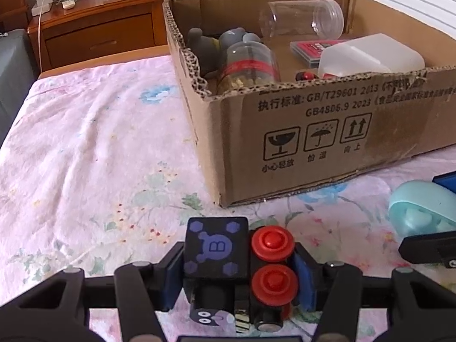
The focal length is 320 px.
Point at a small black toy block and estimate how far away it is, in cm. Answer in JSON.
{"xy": [217, 242], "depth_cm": 13.6}
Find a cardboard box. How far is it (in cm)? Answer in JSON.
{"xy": [289, 136], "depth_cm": 16.4}
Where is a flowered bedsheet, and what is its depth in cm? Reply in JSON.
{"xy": [97, 185], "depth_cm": 20.5}
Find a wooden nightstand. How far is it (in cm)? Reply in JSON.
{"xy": [111, 24], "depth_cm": 91.0}
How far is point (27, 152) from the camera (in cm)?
22.9
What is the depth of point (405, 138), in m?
0.199
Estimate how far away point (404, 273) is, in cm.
8.9
